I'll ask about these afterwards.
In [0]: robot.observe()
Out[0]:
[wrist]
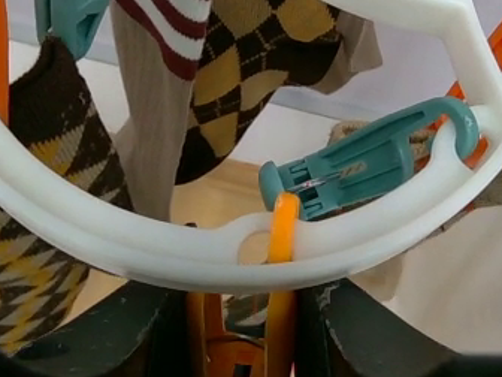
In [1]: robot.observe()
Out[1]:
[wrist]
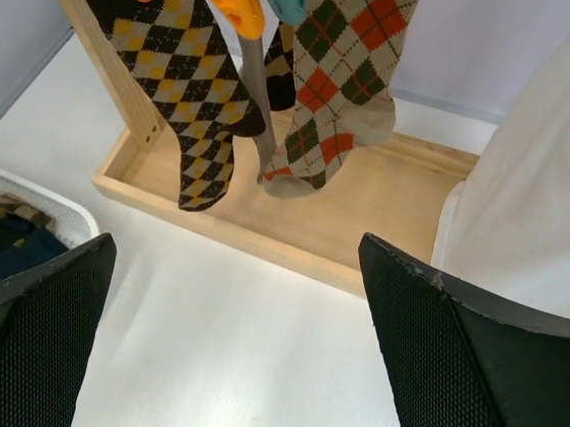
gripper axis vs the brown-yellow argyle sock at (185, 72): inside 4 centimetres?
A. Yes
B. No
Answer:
B
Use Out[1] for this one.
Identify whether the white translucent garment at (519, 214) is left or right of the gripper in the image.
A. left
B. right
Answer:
B
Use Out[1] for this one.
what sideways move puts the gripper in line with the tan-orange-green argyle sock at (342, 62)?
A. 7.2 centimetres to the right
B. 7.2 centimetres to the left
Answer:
A
